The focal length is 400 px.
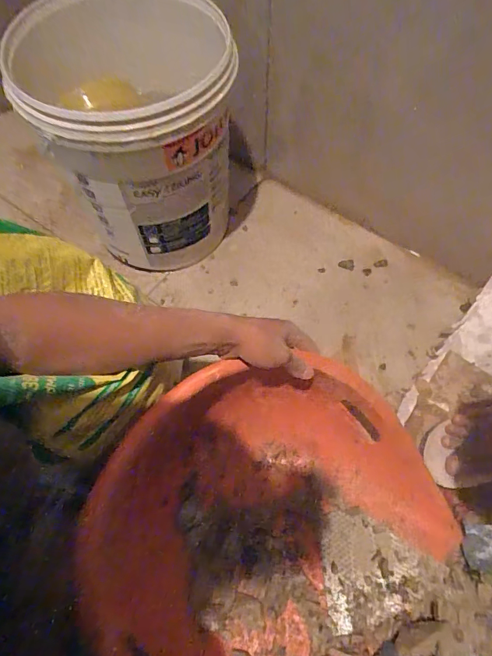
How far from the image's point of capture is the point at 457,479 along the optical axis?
591mm

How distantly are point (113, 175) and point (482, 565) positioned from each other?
0.74 m

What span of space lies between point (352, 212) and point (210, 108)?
0.42 m

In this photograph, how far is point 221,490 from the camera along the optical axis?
58.1 cm

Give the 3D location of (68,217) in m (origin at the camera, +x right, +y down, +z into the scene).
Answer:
(-0.410, -0.253, 0.926)

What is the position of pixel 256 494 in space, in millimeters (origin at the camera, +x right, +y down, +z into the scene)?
(15, 246, 581)

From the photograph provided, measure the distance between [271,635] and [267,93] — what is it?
787mm

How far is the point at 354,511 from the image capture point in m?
0.56

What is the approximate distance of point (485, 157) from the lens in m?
0.58

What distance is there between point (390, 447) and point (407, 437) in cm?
2.9

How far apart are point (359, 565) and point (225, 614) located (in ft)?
0.61

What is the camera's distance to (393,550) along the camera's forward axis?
0.52 m

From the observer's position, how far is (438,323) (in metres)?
0.71

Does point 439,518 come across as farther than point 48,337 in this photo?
Yes

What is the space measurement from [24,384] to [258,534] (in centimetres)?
38.0

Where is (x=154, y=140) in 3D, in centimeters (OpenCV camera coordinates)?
(-11.0, -22.4, 48.6)

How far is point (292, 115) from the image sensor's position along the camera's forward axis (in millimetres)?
673

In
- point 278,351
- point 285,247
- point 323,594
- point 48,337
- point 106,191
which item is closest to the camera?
point 48,337

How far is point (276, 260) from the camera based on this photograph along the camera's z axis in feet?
2.59

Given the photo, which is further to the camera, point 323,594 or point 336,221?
point 336,221

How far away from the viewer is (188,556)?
535mm

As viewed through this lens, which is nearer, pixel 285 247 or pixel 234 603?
pixel 234 603

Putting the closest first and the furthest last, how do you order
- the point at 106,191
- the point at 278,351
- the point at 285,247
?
1. the point at 278,351
2. the point at 106,191
3. the point at 285,247
